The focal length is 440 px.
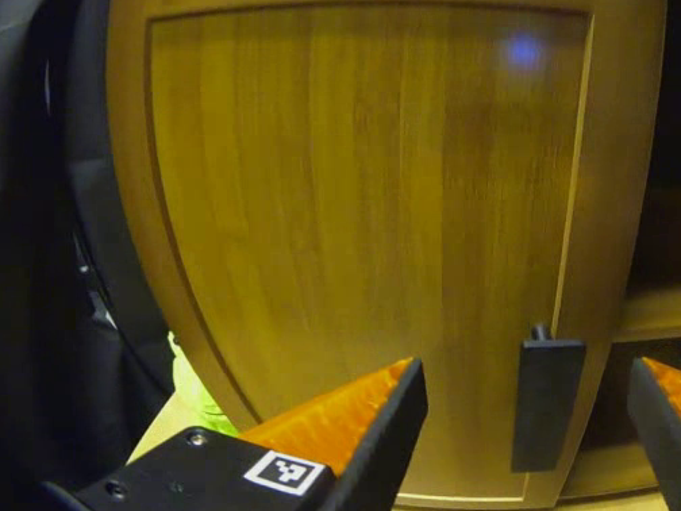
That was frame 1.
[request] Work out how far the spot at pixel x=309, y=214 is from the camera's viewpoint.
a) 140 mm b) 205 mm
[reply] b)
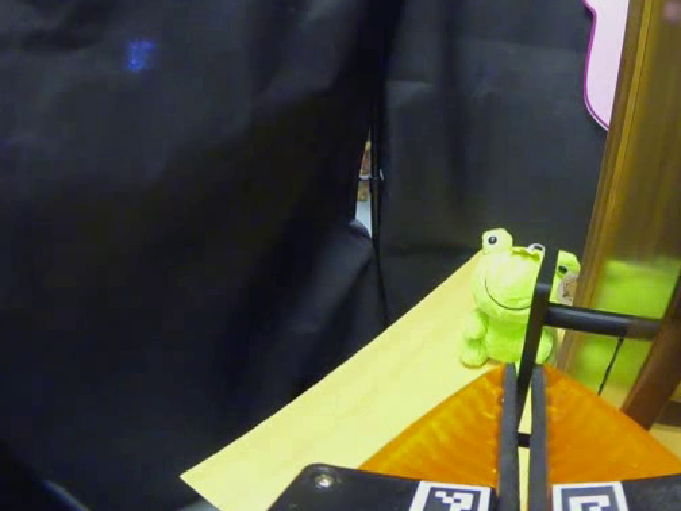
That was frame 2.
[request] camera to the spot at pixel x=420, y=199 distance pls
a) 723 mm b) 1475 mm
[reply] a)
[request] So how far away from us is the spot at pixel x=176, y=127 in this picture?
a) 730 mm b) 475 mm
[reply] b)
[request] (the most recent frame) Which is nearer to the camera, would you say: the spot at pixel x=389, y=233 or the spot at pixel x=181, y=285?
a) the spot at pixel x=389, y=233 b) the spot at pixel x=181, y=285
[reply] b)
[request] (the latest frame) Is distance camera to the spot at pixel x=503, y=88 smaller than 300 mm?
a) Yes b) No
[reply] b)
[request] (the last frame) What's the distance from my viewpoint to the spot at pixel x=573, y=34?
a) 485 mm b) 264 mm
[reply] a)
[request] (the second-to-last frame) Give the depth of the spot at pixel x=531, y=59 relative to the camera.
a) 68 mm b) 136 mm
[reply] b)
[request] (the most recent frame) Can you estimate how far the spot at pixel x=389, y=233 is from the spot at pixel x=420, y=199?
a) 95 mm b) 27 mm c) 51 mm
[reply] a)
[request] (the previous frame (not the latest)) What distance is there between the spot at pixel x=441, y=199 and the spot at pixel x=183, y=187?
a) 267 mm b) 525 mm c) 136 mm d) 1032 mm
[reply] c)
